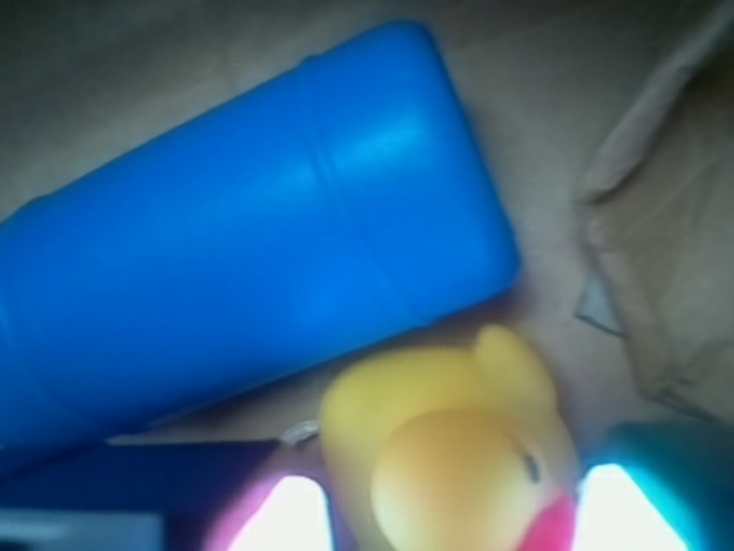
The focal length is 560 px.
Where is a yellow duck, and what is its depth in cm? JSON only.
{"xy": [450, 469], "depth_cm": 5.8}
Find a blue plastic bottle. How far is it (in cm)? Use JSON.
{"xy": [215, 276], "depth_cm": 5.8}
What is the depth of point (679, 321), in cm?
7.5
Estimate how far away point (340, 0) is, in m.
0.085
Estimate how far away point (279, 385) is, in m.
0.083
